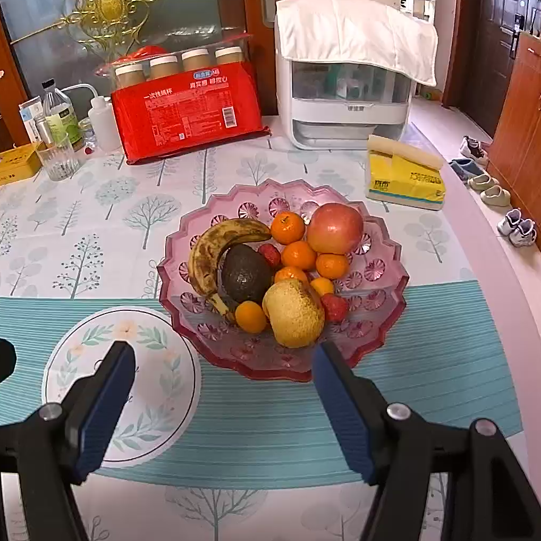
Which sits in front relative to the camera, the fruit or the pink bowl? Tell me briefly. The pink bowl is closer to the camera.
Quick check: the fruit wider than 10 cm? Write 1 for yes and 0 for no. 0
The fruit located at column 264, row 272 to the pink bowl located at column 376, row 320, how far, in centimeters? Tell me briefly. Approximately 13.5 cm.
